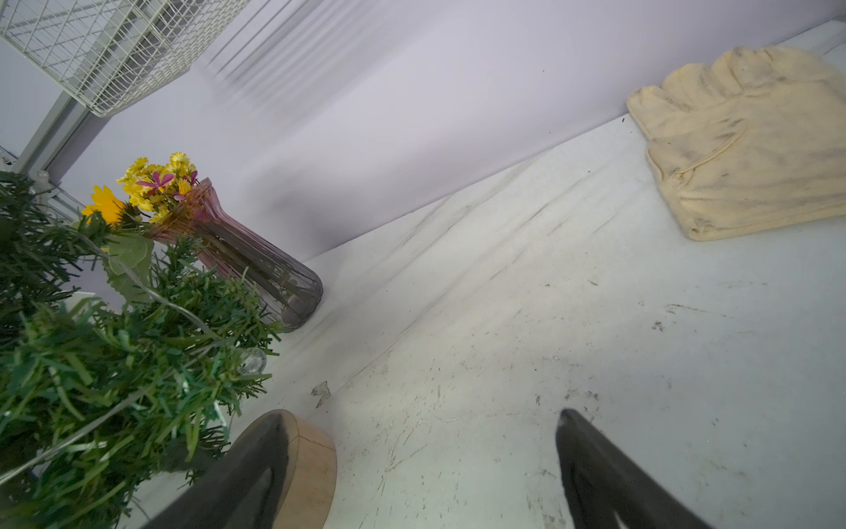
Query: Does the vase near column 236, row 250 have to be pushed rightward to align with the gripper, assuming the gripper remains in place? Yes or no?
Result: yes
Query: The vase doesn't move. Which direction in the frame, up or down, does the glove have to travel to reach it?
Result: down
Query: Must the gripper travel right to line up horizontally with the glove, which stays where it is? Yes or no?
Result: yes
